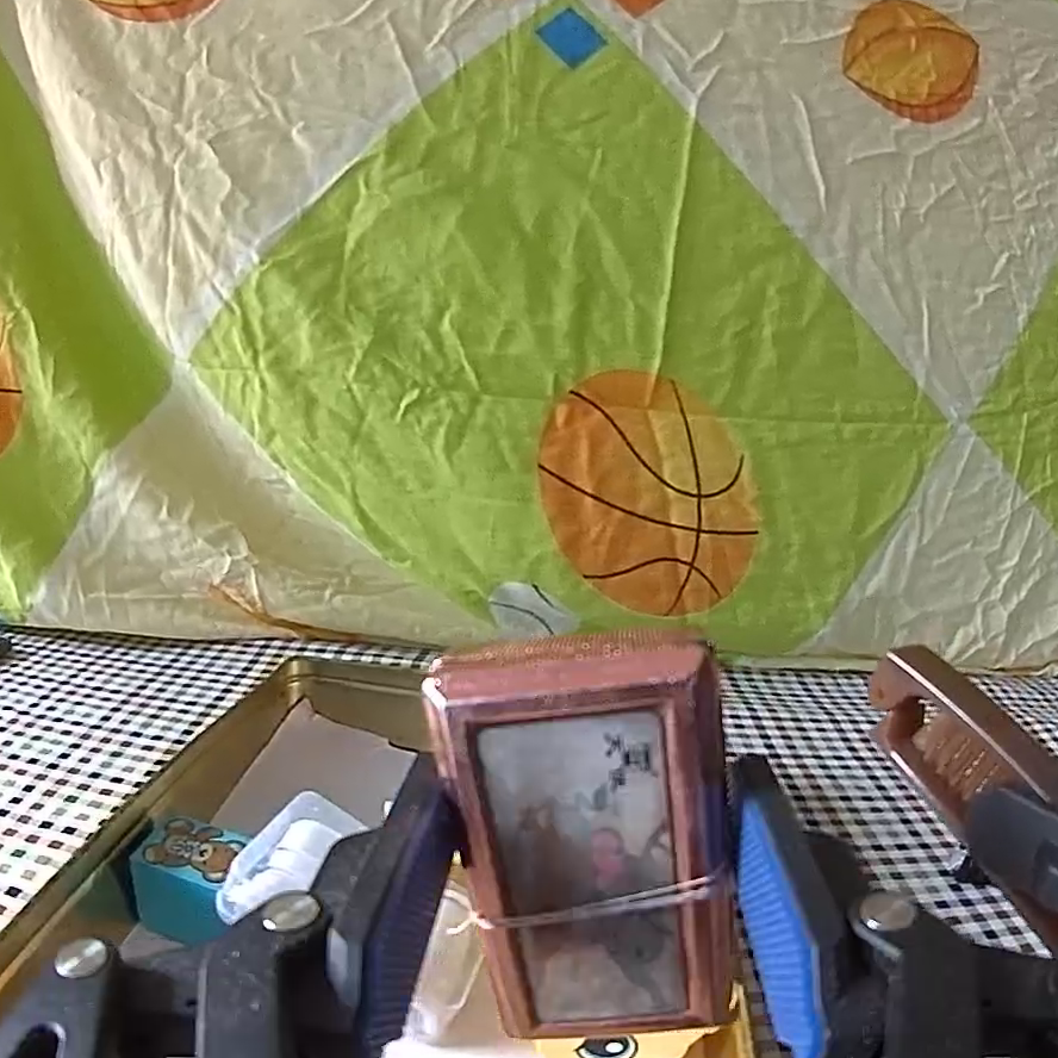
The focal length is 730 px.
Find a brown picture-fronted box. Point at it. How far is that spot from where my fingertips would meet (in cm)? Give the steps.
Where the fingertips would meet: pixel (587, 779), depth ≈ 13.1 cm
Brown picture-fronted box: pixel (580, 751), depth ≈ 10.2 cm
Forward = object depth - fingertip depth = 10.2 - 13.1 = -2.9 cm
Right of the fingertips ≈ -0.1 cm
Down from the fingertips ≈ -1.2 cm
Straight-line distance = √(forward² + right² + down²) = √((-2.9)² + (-0.1)² + (-1.2)²) = 3.1 cm
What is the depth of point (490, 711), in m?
0.101
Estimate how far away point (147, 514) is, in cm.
42.9
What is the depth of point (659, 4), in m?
0.379
